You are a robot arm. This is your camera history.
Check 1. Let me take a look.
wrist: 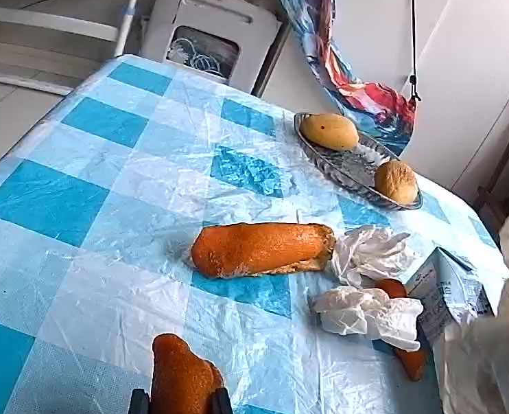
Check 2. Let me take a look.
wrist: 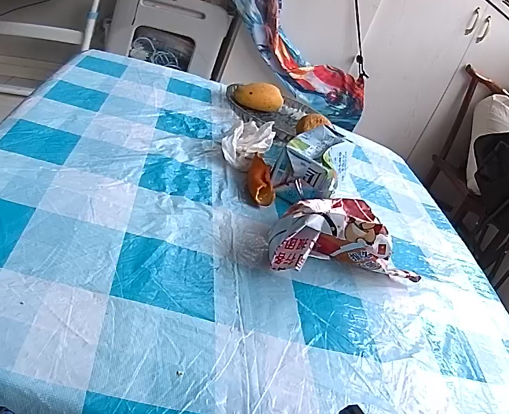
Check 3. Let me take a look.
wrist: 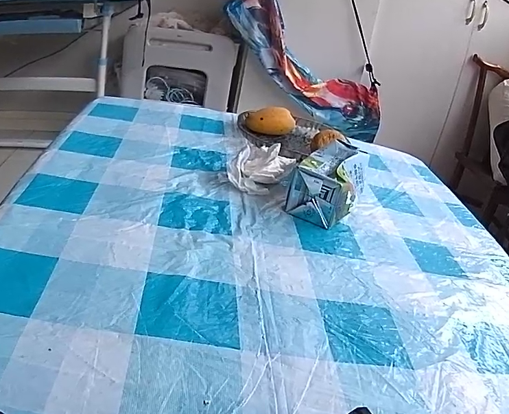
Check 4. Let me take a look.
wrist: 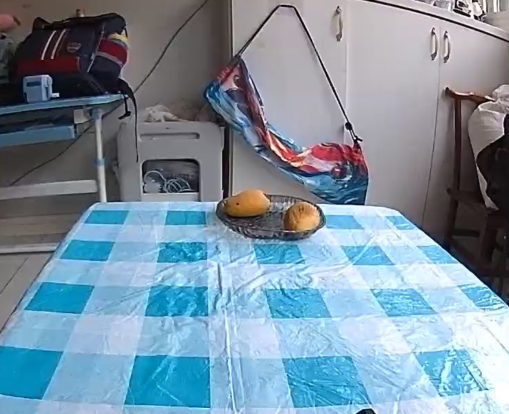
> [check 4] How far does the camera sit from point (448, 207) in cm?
160.1 centimeters.
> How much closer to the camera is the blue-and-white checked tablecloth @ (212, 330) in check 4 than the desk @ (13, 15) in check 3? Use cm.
63.4 centimeters.
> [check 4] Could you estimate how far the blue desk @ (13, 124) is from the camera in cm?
110.8 centimeters.
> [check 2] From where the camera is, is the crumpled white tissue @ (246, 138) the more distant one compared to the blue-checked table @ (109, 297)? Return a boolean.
True
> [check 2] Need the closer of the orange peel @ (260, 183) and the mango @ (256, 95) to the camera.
The orange peel.
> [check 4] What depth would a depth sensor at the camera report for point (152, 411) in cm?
22.3 centimeters.
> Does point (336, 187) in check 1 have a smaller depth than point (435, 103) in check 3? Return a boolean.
True
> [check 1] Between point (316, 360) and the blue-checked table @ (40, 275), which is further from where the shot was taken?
Point (316, 360).
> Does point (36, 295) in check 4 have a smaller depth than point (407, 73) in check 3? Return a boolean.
True
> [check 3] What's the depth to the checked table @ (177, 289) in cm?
23.2 centimeters.
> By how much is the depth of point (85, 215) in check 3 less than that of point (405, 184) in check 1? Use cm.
9.7 centimeters.
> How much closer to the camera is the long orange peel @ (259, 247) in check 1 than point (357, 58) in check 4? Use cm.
118.2 centimeters.
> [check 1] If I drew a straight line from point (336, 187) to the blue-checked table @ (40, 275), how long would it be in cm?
26.4 centimeters.
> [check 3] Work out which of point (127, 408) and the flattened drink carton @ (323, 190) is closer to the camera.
Point (127, 408).
